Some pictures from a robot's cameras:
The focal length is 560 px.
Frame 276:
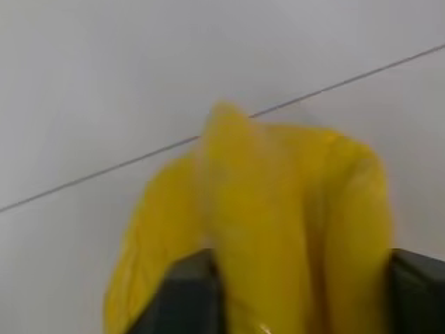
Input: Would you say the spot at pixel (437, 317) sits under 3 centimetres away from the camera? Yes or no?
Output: no
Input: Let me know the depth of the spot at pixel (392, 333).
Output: 7.9 centimetres
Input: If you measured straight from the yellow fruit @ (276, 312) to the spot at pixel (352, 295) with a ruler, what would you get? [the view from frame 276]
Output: 1.3 centimetres
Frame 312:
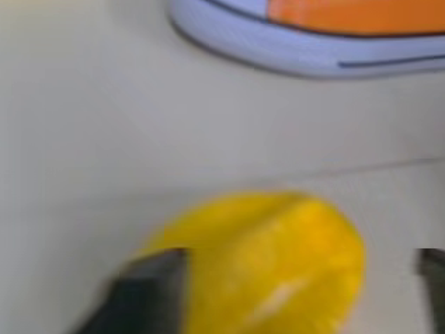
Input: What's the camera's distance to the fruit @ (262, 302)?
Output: 15.8 centimetres
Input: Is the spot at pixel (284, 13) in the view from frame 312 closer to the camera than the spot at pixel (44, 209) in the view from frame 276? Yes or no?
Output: no
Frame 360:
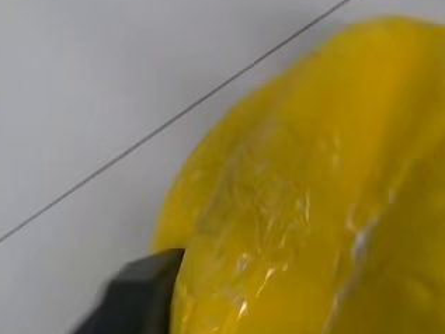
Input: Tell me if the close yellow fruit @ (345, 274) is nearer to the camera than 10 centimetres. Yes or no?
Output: yes
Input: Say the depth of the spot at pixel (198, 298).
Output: 7.3 centimetres
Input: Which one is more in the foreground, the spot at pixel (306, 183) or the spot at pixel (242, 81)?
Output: the spot at pixel (306, 183)
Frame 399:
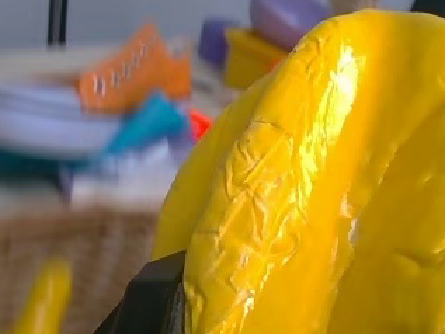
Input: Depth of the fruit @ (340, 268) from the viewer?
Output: 7.7 centimetres
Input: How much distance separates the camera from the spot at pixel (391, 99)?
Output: 8.7 centimetres
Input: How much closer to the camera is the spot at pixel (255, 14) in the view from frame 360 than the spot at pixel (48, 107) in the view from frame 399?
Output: 20.1 centimetres
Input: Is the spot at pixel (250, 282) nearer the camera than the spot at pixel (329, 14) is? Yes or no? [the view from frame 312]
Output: yes
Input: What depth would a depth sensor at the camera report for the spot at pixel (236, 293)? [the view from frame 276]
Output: 7.7 centimetres
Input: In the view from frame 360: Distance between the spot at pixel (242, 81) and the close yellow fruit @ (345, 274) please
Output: 10.2 centimetres
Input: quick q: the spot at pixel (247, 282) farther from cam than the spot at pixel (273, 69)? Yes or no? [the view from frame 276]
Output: no
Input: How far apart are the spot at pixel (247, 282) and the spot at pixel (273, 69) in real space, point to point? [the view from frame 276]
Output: 12.4 centimetres
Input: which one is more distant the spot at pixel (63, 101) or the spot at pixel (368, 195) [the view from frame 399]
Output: the spot at pixel (63, 101)
